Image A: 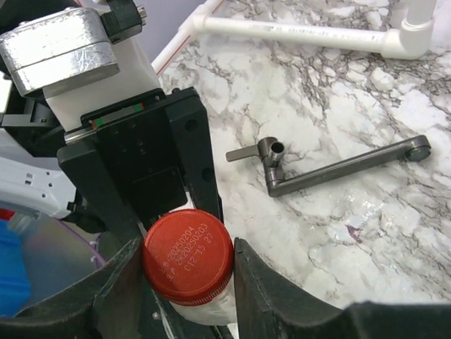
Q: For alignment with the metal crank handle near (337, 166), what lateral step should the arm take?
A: Just about 0.171 m to the right.
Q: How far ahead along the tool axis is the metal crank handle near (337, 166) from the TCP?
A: 0.214 m in the pointing direction.
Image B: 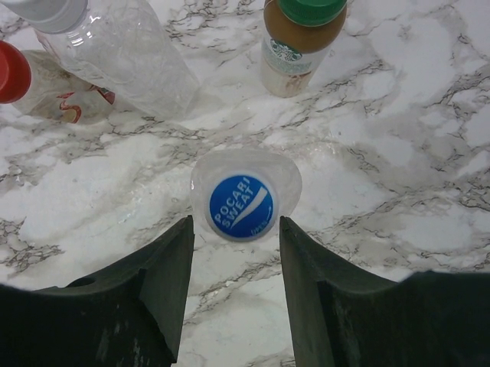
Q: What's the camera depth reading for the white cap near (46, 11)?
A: Roughly 0.125 m from the viewpoint.
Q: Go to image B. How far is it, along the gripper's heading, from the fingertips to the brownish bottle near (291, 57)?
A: Approximately 0.117 m.
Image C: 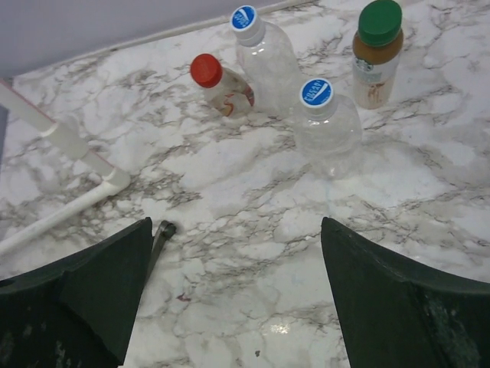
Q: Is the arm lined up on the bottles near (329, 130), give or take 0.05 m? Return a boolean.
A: false
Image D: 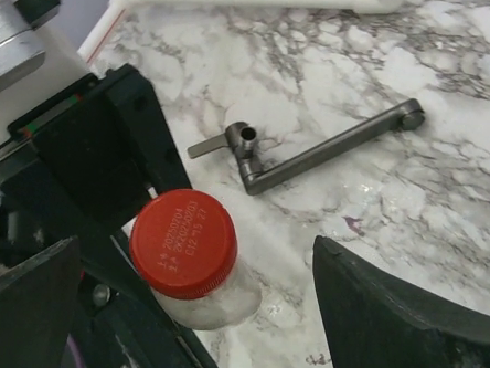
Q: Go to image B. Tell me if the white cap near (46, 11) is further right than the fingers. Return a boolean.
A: false
